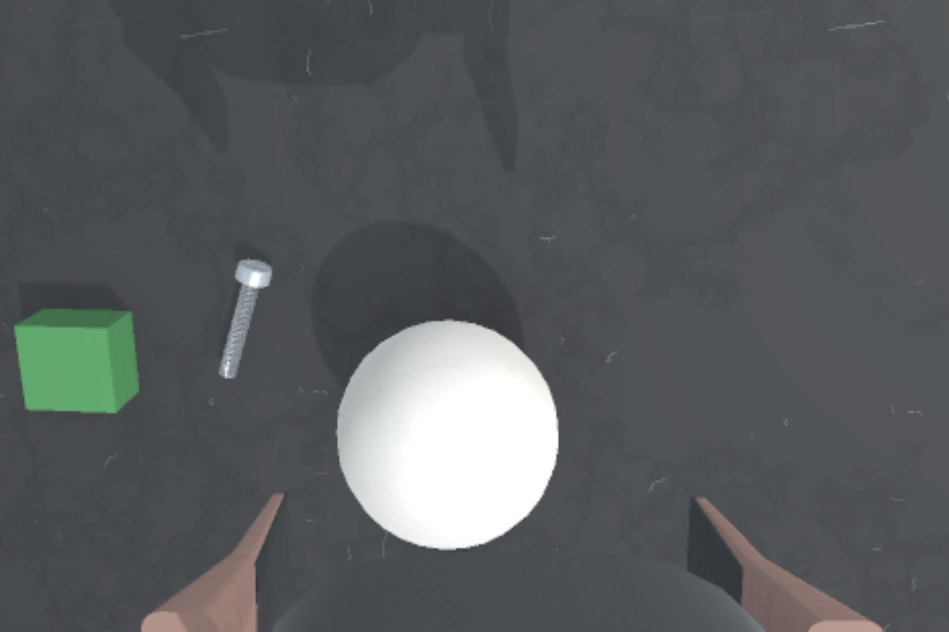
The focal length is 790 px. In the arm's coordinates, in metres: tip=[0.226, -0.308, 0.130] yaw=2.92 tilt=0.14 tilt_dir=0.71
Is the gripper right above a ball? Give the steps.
Ball: at (446, 434)
Going straight down, the gripper lands at: (492, 411)
Error right in the picture ~ -0.011 m
Error up in the picture ~ -0.004 m
Picture right, in the arm's axes = (cos(yaw), sin(yaw)) = (cos(2.92), sin(2.92)) = (-0.976, 0.220)
Picture up, in the arm's axes = (-sin(yaw), cos(yaw)) = (-0.220, -0.976)
Move = error right * picture right + error up * picture up = -0.011 * (-0.976, 0.220) + (-0.004) * (-0.220, -0.976) = (0.012, 0.001) m
Target = tip + move = (0.226, -0.308) + (0.012, 0.001) = (0.238, -0.307) m
Distance to move = sqrt(0.012**2 + 0.001**2) = 0.012 m
Lined up (within 0.02 m)? 0.012 < 0.02, so yes
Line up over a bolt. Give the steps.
Bolt: at (244, 311)
Going straight down, the gripper lands at: (492, 411)
Error right in the picture ~ -0.084 m
Error up in the picture ~ 0.009 m
Picture right, in the arm's axes = (cos(yaw), sin(yaw)) = (cos(2.92), sin(2.92)) = (-0.976, 0.220)
Picture up, in the arm's axes = (-sin(yaw), cos(yaw)) = (-0.220, -0.976)
Move = error right * picture right + error up * picture up = -0.084 * (-0.976, 0.220) + 0.009 * (-0.220, -0.976) = (0.080, -0.027) m
Target = tip + move = (0.226, -0.308) + (0.080, -0.027) = (0.306, -0.335) m
Distance to move = sqrt(0.080**2 + (-0.027)**2) = 0.084 m
Lined up already (within 0.02 m)? 0.084 >= 0.02, so no
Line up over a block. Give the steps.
Block: at (76, 360)
Going straight down, the gripper lands at: (492, 411)
Error right in the picture ~ -0.140 m
Error up in the picture ~ -0.007 m (measured parallel to the ground, though from here the point appears above the landing spot)
Picture right, in the arm's axes = (cos(yaw), sin(yaw)) = (cos(2.92), sin(2.92)) = (-0.976, 0.220)
Picture up, in the arm's axes = (-sin(yaw), cos(yaw)) = (-0.220, -0.976)
Move = error right * picture right + error up * picture up = -0.140 * (-0.976, 0.220) + (-0.007) * (-0.220, -0.976) = (0.138, -0.024) m
Target = tip + move = (0.226, -0.308) + (0.138, -0.024) = (0.364, -0.332) m
Distance to move = sqrt(0.138**2 + (-0.024)**2) = 0.140 m
Lined up already (within 0.02 m)? 0.140 >= 0.02, so no
